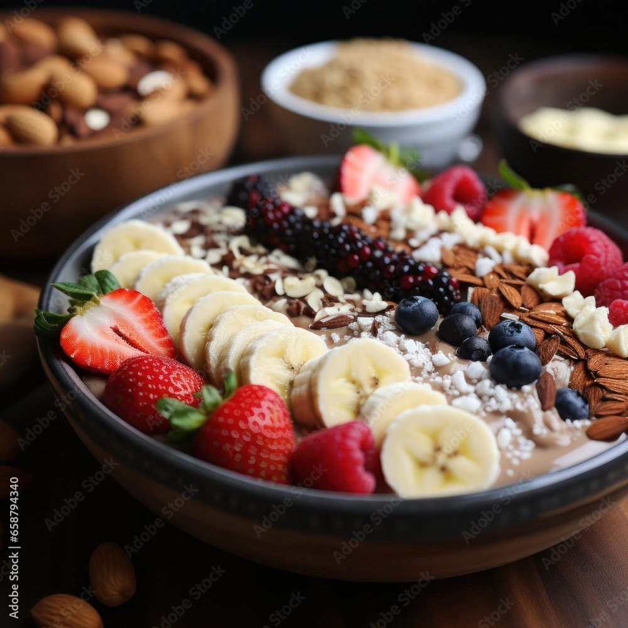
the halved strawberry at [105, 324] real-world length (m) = 0.039
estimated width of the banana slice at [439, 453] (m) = 0.029
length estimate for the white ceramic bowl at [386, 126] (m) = 0.100
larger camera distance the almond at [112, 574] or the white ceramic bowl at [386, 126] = white ceramic bowl
